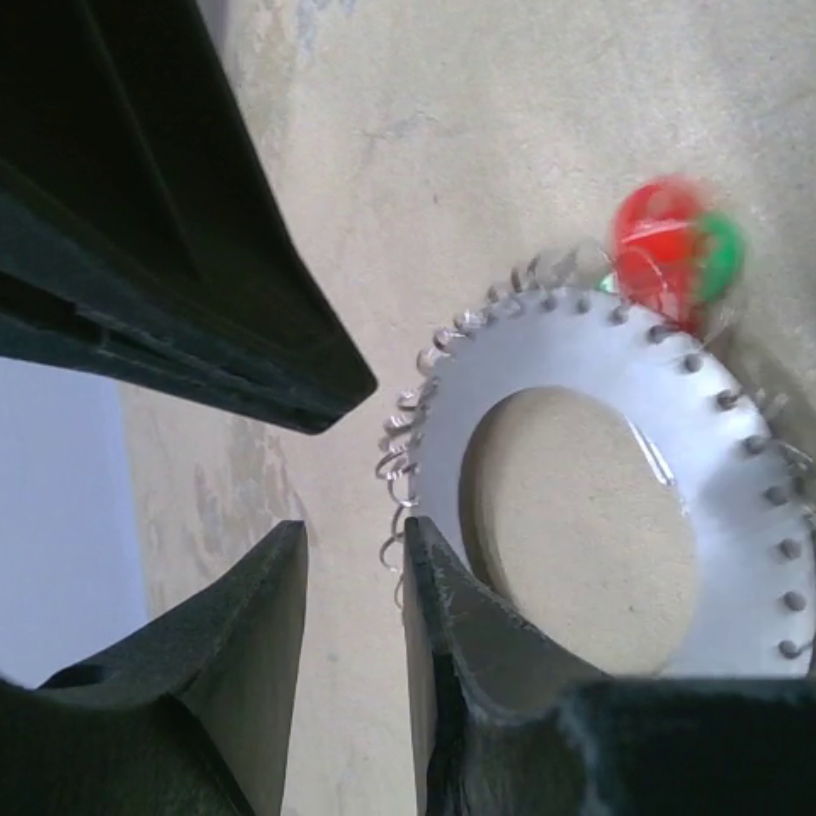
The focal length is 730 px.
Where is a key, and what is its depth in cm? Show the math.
Position in the image: (675, 255)
Edges: (635, 301), (707, 204)
Size in the image = √((707 − 635)² + (301 − 204)²) = 121 px
Actual size ≈ 2.8 cm
Depth = focal length × actual size ÷ size in the image = 730 × 2.8 ÷ 121 = 16.9 cm
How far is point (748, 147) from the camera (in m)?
0.165
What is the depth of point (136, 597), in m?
0.657
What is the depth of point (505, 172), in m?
0.229
